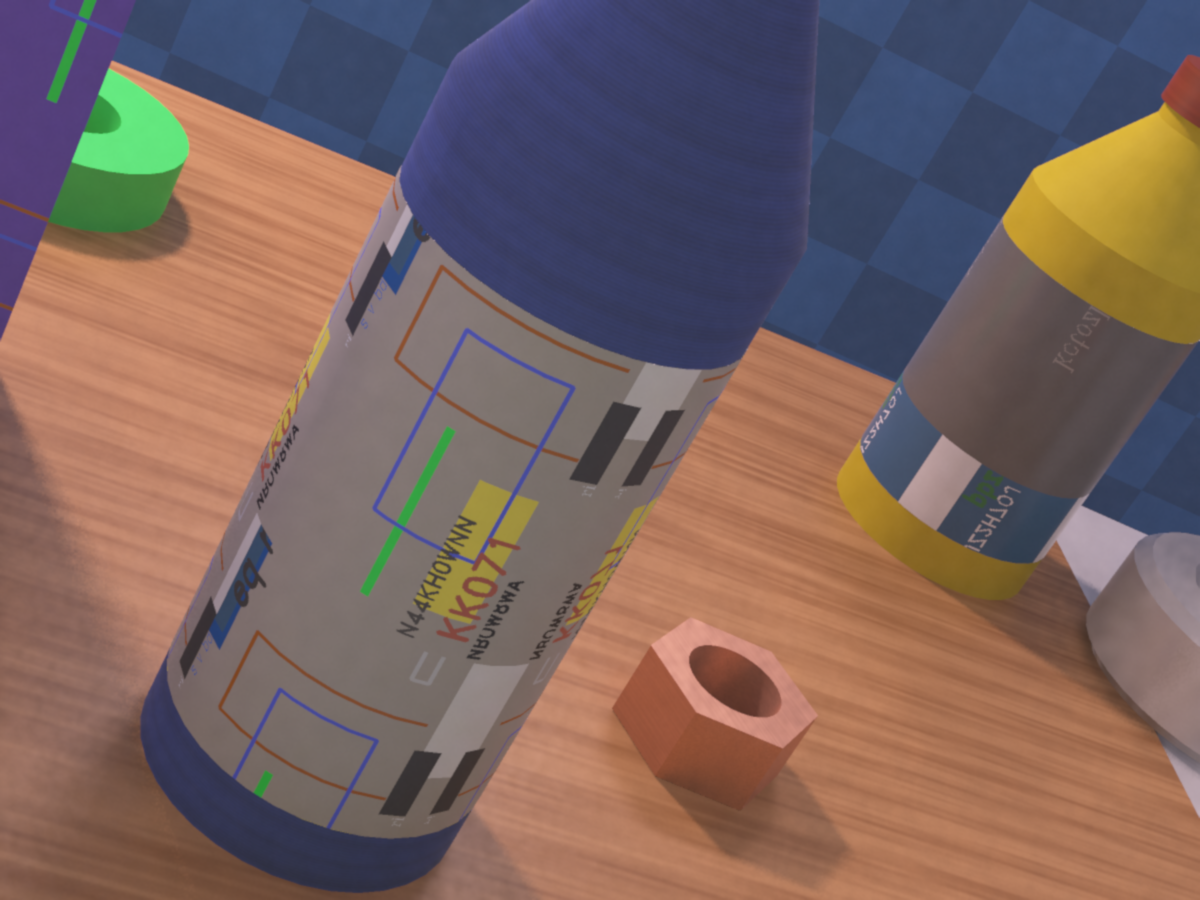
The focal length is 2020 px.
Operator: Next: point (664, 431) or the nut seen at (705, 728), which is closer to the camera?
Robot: point (664, 431)
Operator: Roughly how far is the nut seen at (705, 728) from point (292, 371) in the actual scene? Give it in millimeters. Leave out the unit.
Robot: 158
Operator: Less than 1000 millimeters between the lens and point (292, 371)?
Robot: Yes
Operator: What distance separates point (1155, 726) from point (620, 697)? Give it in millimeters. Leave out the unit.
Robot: 207
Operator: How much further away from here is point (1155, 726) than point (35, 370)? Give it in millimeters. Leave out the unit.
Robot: 123
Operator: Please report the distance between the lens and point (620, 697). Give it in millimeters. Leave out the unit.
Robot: 474
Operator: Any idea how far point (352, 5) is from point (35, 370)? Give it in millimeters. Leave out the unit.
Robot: 486
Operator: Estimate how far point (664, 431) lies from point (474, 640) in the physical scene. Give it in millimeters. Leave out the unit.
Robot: 50
